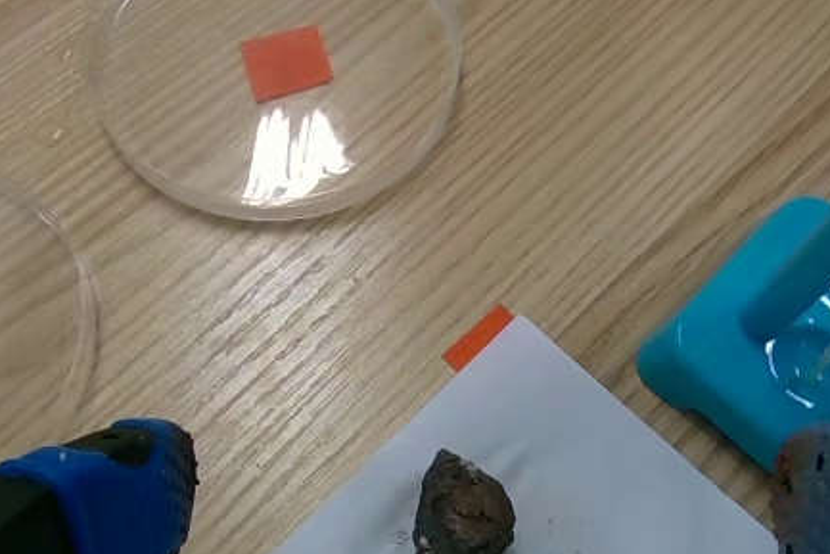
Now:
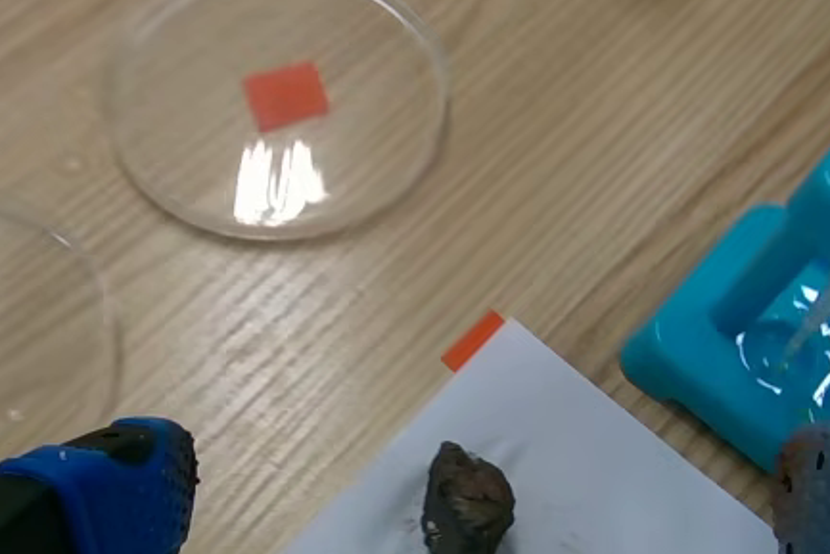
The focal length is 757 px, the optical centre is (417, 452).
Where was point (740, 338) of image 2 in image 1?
[770, 345]
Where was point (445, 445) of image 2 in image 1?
[441, 455]
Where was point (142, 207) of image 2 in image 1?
[128, 182]
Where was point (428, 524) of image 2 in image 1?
[420, 539]
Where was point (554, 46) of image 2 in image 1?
[580, 15]
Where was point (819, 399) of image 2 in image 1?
out of view
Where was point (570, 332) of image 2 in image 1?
[583, 332]
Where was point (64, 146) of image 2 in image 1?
[47, 114]
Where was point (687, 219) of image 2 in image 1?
[717, 209]
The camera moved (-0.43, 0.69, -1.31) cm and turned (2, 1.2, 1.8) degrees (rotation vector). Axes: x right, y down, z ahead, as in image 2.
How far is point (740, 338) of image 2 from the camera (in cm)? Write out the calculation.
Same point in image 1: (770, 345)
Lens distortion: small
Corrected for the turn = (770, 345) rotated by (-2, -1.2, -1.8) degrees = (746, 362)
Disparity in y = 362 - 338 = 24 px
Pixels from centre = 362 - 452 = -90 px
Depth = (focal length * move down - pixels from centre * move ahead) / disparity = (757 * 0.69 - (-90) * (-1.31)) / 24 = (522.33 - 117.9) / 24 = 404.43 / 24 = 16.9 cm
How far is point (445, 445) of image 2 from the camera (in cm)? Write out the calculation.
Same point in image 1: (441, 455)
Lens distortion: small
Corrected for the turn = (441, 455) rotated by (-2, -1.2, -1.8) degrees = (426, 481)
Disparity in y = 481 - 445 = 36 px
Pixels from centre = 481 - 452 = 29 px
Depth = (focal length * move down - pixels from centre * move ahead) / disparity = (757 * 0.69 - 29 * (-1.31)) / 36 = (522.33 - (-37.99)) / 36 = 560.32 / 36 = 15.6 cm
